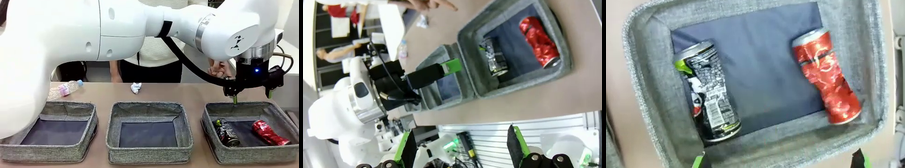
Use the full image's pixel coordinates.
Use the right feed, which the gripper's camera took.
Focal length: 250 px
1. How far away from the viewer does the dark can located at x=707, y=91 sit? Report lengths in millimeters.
279 mm.
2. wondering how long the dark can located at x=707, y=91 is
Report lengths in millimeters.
114 mm.
